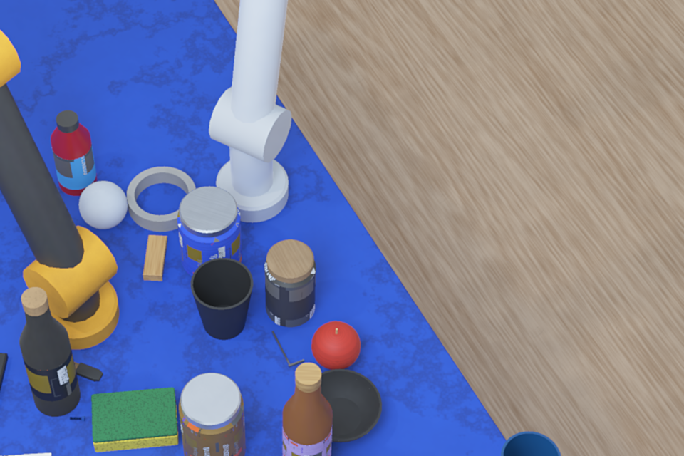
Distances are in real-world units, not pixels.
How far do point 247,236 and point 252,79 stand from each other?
0.27 metres

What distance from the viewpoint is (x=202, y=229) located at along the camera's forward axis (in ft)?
6.76

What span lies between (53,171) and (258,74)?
0.41 metres

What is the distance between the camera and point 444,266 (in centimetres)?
299.6

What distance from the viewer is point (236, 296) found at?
2106 mm

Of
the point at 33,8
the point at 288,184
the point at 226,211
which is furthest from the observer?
the point at 33,8

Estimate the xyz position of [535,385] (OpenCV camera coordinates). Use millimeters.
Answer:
(350, 285, 2846)

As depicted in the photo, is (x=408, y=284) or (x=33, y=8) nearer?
(x=33, y=8)

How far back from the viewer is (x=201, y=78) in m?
2.37

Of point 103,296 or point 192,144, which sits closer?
point 103,296

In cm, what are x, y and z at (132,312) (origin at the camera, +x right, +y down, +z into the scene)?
(-28.1, 11.4, 212.0)

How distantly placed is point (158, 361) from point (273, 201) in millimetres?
285

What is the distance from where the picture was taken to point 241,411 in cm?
190.2

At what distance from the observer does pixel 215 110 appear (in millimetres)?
2089

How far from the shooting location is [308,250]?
80.36 inches

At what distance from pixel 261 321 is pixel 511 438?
1.310 feet

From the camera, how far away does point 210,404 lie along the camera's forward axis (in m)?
1.89
